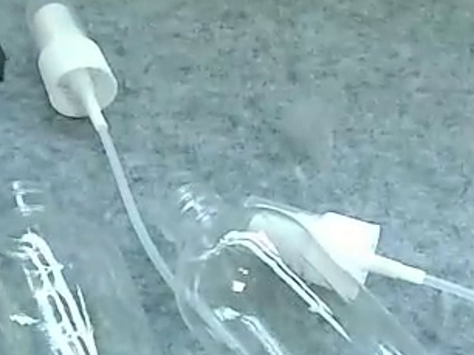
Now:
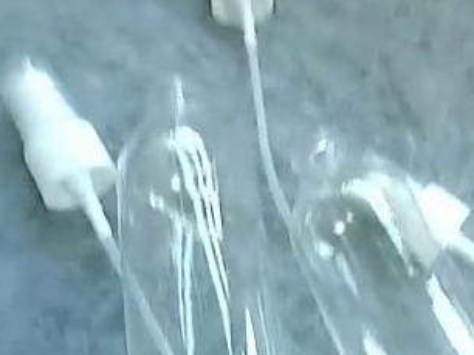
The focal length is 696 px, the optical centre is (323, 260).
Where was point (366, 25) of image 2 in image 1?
[227, 75]
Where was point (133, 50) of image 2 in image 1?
out of view
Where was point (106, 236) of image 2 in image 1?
out of view
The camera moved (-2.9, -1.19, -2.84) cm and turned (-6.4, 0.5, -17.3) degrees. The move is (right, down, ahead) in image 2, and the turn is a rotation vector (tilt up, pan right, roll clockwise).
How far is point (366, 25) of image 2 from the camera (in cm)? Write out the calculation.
Match in image 1: (227, 75)
Lens distortion: small
With the camera's turn undone = (227, 75) rotated by (6.4, -0.5, 17.3) degrees = (291, -33)
Disparity in x = 291 − 366 = -75 px
Pixels from centre = 291 − 323 = -32 px
Depth = (focal length × move right − pixels from centre × move ahead) / disparity = (696 × (-2.9) − (-32) × (-2.84)) / (-75) = (-2018.4 − 90.88) / (-75) = -2109.28 / (-75) = 28.1 cm
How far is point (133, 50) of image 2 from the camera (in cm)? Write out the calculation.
Match in image 1: out of view, so can't triangulate
Depth by eye ≈ 25.0 cm
